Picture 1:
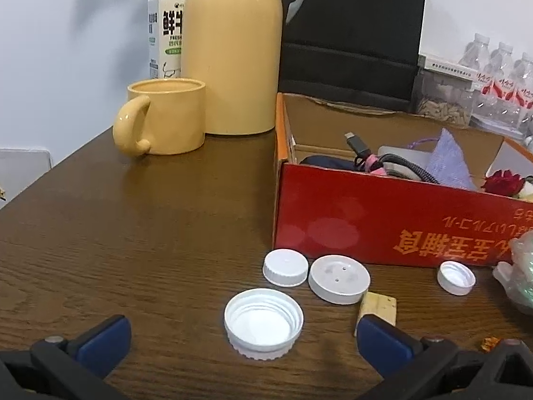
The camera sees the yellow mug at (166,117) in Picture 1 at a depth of 379 mm.
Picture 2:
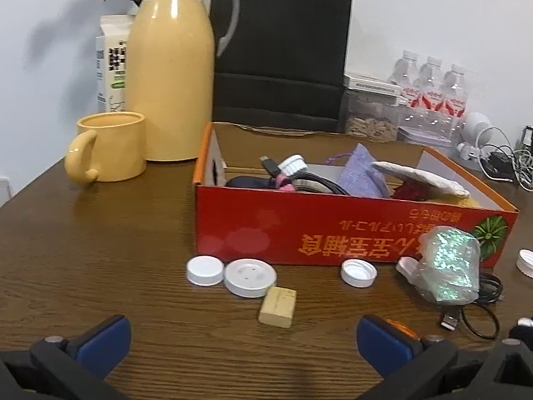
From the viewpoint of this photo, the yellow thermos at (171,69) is 456 mm away.
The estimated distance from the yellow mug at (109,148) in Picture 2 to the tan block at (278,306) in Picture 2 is 306 mm.
